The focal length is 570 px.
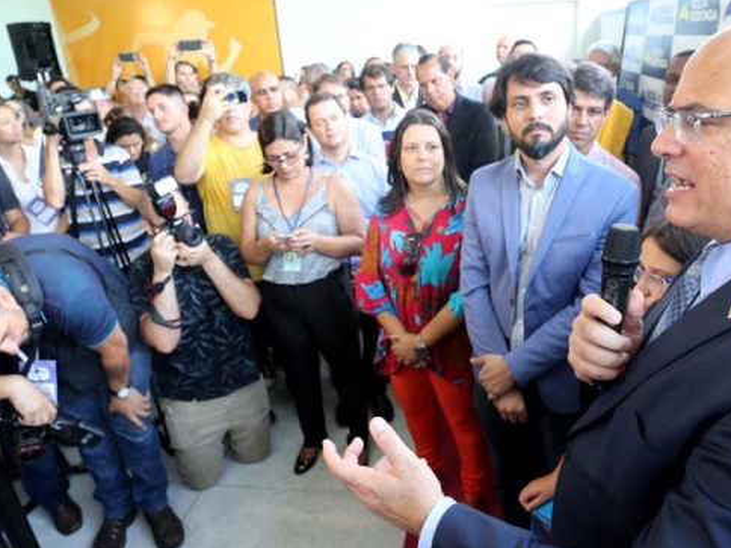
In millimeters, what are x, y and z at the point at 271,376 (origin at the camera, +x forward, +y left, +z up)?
(3706, 603, -670)

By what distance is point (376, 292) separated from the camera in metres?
2.37

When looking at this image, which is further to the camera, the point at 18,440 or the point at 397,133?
the point at 397,133

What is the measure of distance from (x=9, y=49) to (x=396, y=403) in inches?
512

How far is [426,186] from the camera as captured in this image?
2261 millimetres

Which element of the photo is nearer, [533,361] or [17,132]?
[533,361]

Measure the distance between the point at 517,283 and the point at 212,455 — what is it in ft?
5.84

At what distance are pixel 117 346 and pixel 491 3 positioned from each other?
28.1 ft

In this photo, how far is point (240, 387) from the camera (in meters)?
2.78

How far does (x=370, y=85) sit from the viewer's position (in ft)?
14.9

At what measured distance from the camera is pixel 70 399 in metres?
2.29

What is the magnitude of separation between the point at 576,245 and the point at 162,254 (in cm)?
153

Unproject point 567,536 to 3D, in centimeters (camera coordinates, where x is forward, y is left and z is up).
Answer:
(105, -39, -51)

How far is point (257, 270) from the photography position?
3.07m

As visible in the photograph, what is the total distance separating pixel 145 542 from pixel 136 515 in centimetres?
15

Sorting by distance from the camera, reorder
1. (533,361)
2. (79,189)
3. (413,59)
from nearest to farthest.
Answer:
(533,361), (79,189), (413,59)

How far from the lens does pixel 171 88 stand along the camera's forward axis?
390 cm

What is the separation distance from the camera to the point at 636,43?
16.4ft

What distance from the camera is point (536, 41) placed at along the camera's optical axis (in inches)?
363

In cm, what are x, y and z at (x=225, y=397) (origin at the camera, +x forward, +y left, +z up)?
(274, 66, -59)

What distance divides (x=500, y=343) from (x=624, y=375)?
1.01 m

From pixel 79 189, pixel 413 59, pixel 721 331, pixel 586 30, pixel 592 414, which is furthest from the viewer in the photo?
pixel 586 30

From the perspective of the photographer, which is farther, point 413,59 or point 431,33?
point 431,33
